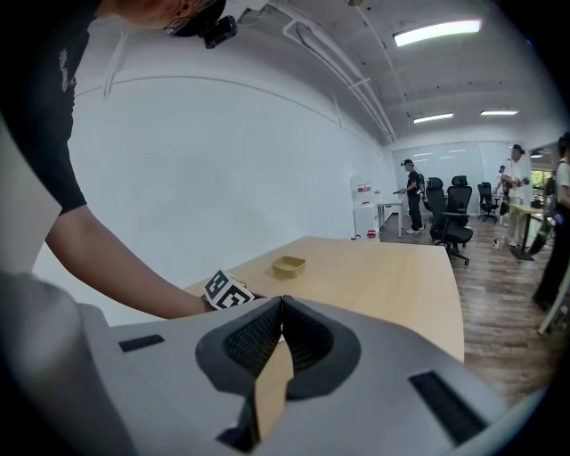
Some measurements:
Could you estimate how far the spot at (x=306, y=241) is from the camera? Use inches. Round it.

It's roughly 40 inches from the lens.

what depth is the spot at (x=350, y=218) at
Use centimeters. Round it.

Around 177 centimeters.

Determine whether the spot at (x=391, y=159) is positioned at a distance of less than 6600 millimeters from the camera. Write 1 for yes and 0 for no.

1

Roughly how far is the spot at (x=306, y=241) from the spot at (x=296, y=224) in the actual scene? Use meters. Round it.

Roughly 0.18 meters.

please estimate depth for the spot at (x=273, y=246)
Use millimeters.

Roughly 970 millimeters from the viewpoint.

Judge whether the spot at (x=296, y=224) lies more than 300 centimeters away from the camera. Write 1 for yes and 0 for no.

0

